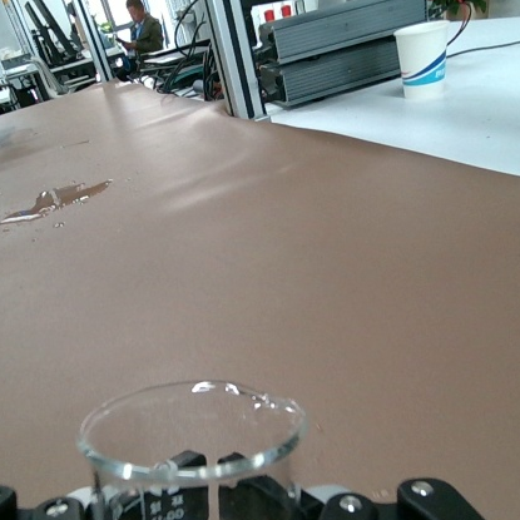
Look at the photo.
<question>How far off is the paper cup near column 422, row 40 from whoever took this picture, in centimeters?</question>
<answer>60.7 cm.</answer>
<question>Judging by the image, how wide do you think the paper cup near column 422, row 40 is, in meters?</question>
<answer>0.057 m.</answer>
